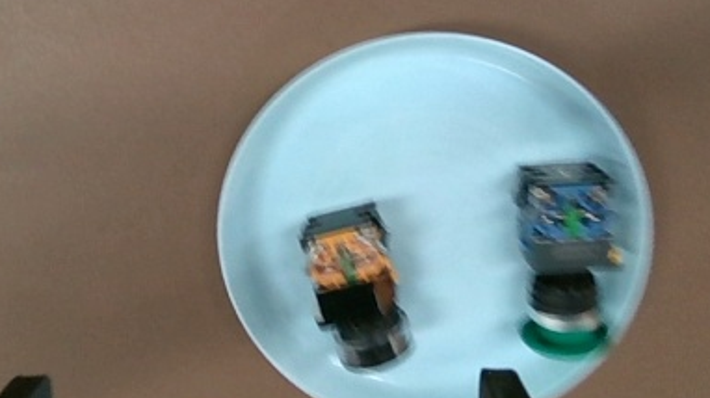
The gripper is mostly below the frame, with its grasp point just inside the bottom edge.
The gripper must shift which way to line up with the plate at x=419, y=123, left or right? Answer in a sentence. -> To reach the plate at x=419, y=123, the hand has to go right.
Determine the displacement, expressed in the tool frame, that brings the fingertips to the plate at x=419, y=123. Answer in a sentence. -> It's 5.5 centimeters to the right, 4.5 centimeters up and 15.3 centimeters forward in the gripper's frame.
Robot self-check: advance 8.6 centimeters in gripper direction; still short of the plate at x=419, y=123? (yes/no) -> Yes
